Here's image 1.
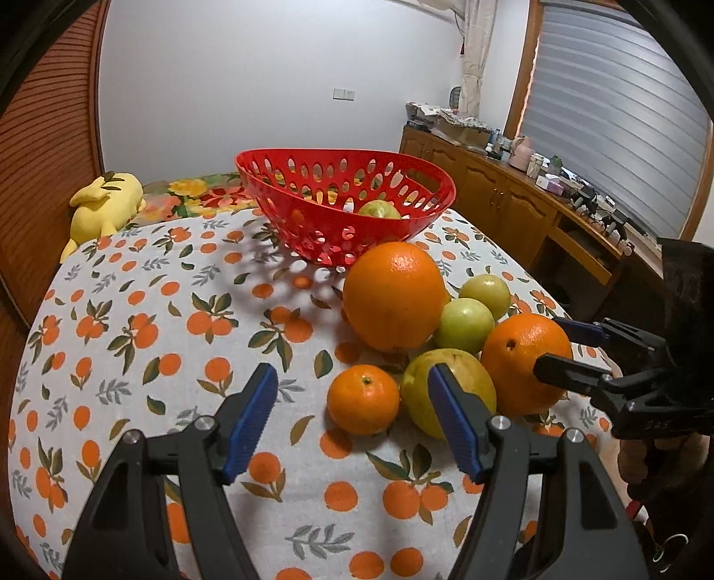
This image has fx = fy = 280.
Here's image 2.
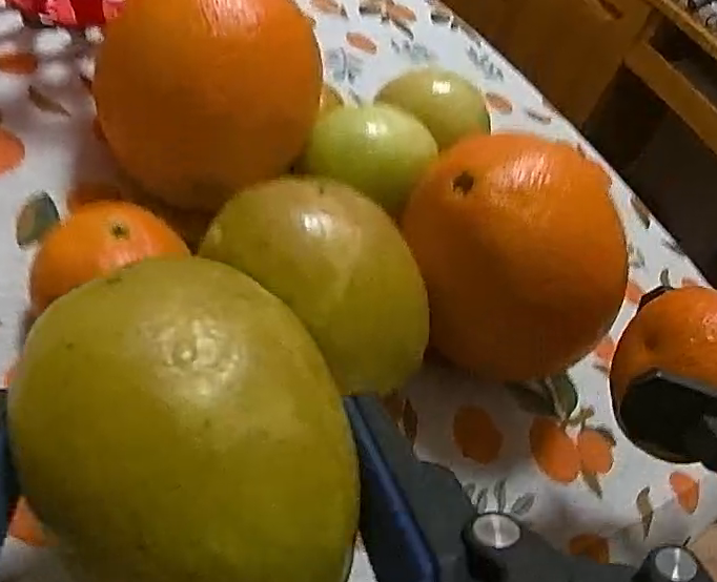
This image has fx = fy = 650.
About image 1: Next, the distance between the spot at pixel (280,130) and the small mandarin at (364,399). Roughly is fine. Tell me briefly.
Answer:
approx 215 cm
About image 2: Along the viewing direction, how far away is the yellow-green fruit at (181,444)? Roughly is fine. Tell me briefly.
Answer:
I'd say 8 cm.
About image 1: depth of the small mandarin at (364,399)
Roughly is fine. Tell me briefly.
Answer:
15 cm from the camera.
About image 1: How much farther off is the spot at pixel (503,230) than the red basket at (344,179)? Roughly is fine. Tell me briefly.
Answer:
I'd say 103 cm.
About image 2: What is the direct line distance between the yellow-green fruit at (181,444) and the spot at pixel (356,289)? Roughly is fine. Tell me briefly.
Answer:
I'd say 8 cm.
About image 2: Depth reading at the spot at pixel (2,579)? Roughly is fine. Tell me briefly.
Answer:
13 cm.
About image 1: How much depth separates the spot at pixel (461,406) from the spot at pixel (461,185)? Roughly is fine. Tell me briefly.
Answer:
About 156 cm.
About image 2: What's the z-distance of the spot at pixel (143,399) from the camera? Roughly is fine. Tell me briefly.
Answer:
8 cm, roughly.
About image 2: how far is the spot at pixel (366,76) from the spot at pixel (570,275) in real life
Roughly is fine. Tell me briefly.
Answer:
Just about 21 cm.
